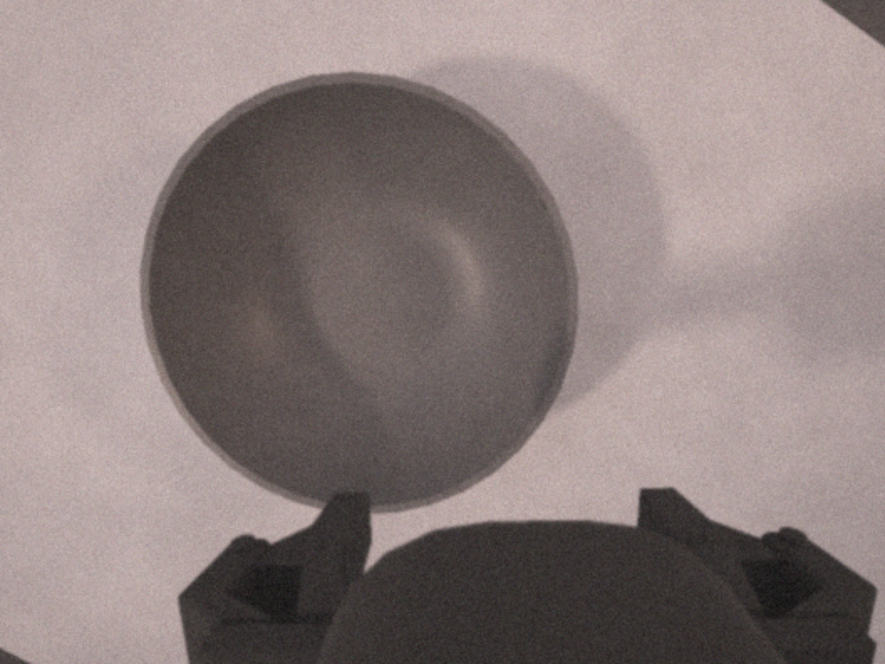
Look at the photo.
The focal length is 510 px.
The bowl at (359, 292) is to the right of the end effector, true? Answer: No.
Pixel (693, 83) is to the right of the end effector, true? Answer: Yes.
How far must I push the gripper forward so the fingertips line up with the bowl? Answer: About 3.8 inches.
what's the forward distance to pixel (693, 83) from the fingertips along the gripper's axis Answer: About 4.1 inches.
